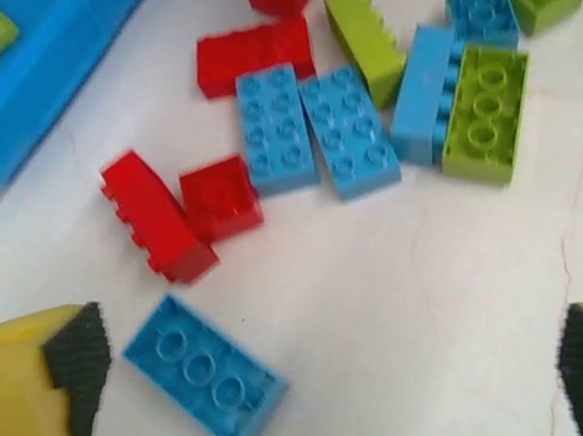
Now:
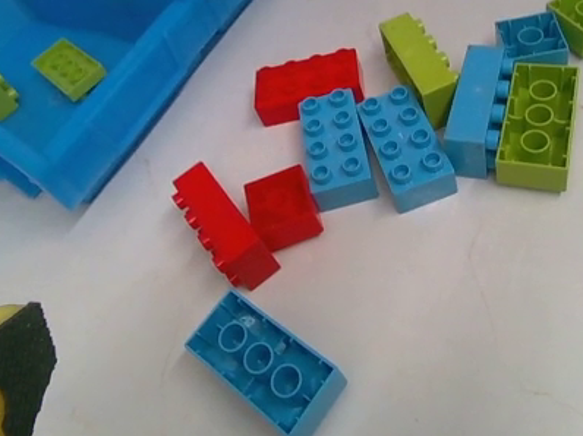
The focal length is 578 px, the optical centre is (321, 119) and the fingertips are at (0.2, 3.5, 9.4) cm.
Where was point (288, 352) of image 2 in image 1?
[229, 360]
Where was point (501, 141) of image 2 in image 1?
[448, 134]
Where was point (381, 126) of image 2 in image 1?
[324, 112]
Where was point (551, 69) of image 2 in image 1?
[501, 55]
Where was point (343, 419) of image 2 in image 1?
[286, 422]
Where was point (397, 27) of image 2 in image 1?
out of view
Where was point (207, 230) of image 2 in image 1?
[139, 228]
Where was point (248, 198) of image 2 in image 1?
[183, 191]
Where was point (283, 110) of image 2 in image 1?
[221, 86]
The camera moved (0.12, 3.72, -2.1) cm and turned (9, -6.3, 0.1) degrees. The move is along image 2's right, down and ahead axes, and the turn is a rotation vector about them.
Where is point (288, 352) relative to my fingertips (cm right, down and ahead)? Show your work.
In image 1: (229, 360)
Lens distortion: small
Without the rotation = (229, 360) rotated by (-9, 6.3, -0.1) degrees = (289, 471)
Disparity in y = 471 - 352 = 119 px
Pixels from centre = 471 - 119 = 352 px
Depth = (focal length * move down - pixels from centre * move ahead) / disparity = (578 * 3.72 - 352 * (-2.1)) / 119 = (2150.16 - (-739.2)) / 119 = 2889.36 / 119 = 24.3 cm
Right of the camera = (x - centre x) * depth / focal length = (288 - 321) * 24.3 / 578 = -1.4 cm
Down from the camera = (y - centre y) * depth / focal length = (352 - 119) * 24.3 / 578 = 9.8 cm
From the fingertips = (right, down, depth) - fingertips = (-1.4, 9.8, 24.3) - (0.2, 3.5, 9.4) = (-1.6, 6.3, 14.9) cm
Between the fingers? no
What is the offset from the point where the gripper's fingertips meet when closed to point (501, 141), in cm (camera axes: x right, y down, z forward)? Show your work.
In image 1: (448, 134)
Lens distortion: small
Without the rotation = (448, 134) rotated by (-9, 6.3, -0.1) degrees = (520, 228)
Disparity in y = 228 - 141 = 87 px
Pixels from centre = 228 - 119 = 109 px
Depth = (focal length * move down - pixels from centre * move ahead) / disparity = (578 * 3.72 - 109 * (-2.1)) / 87 = (2150.16 - (-228.9)) / 87 = 2379.06 / 87 = 27.3 cm
Right of the camera = (x - centre x) * depth / focal length = (501 - 321) * 27.3 / 578 = 8.5 cm
Down from the camera = (y - centre y) * depth / focal length = (141 - 119) * 27.3 / 578 = 1.0 cm
From the fingertips = (right, down, depth) - fingertips = (8.5, 1.0, 27.3) - (0.2, 3.5, 9.4) = (8.3, -2.5, 17.9) cm
Between the fingers? no
